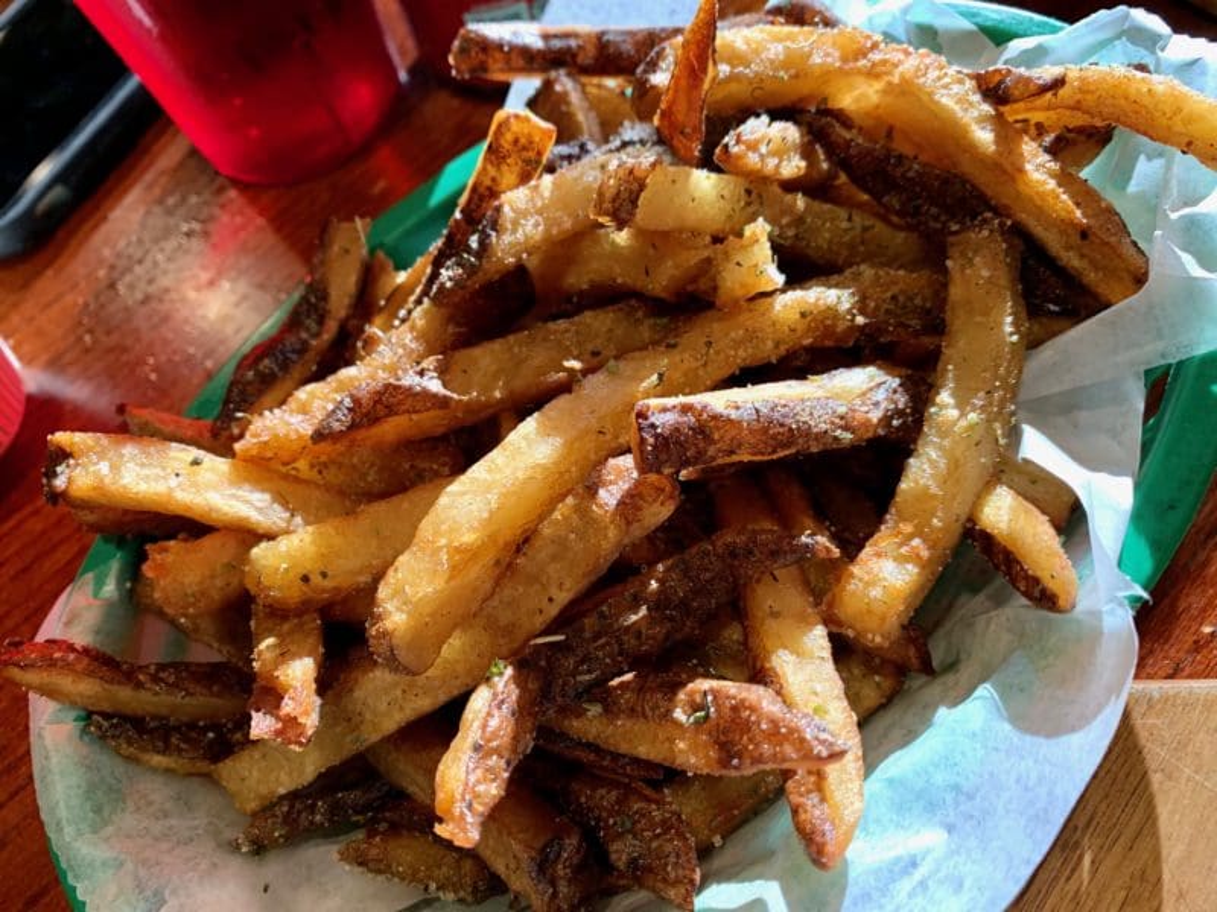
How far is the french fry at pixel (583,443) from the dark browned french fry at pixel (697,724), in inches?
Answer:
~2.0 inches
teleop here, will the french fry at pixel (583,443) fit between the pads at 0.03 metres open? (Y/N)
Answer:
Y
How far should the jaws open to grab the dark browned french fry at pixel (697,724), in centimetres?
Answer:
~1.4 centimetres
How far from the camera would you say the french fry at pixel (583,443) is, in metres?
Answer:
~0.259 metres
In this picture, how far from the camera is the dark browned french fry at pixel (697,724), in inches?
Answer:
~9.6 inches
